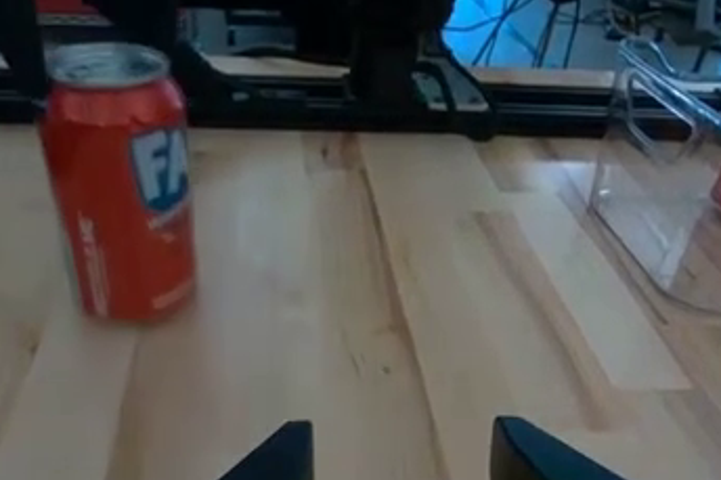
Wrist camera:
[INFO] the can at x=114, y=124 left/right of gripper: left
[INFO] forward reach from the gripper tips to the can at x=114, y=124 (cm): 20
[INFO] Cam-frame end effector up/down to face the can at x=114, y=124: up
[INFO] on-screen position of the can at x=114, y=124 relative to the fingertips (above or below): above
